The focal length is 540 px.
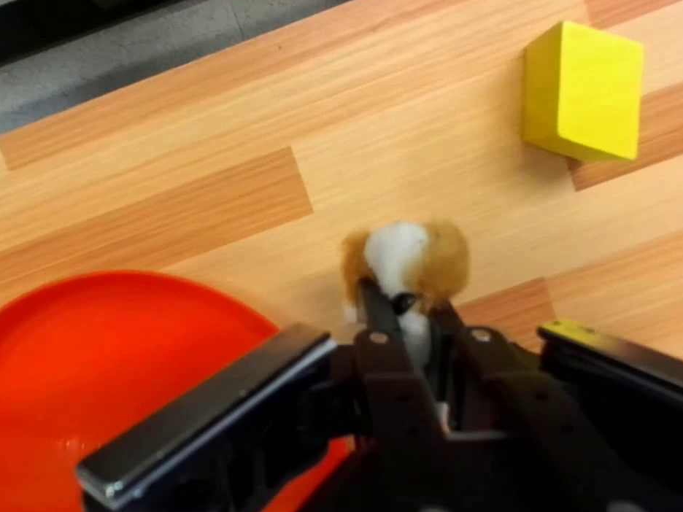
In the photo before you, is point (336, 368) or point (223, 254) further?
point (223, 254)

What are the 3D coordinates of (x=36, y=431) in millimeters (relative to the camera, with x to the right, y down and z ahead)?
(-139, 80, 237)

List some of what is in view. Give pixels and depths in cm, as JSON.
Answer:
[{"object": "wooden counter", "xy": [198, 192], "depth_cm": 22.8}, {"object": "round orange-red plate", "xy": [58, 392], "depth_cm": 23.5}]

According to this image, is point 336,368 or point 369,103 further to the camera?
point 369,103

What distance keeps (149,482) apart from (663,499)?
7.4 centimetres

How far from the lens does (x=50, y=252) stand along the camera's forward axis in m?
0.230

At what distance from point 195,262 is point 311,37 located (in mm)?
106

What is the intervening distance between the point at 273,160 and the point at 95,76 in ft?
2.074

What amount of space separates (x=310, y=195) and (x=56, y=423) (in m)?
0.155

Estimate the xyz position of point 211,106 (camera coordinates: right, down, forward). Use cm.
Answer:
(-5.5, -6.3, 22.3)

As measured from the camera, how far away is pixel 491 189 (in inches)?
9.00

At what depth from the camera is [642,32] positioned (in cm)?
22.2

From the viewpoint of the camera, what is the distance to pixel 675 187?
0.758 ft

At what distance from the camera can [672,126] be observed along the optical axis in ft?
0.748

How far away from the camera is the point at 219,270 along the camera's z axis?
23.1 cm

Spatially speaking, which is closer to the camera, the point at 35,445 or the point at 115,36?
the point at 35,445

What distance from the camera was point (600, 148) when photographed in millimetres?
188

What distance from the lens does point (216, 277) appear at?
232mm
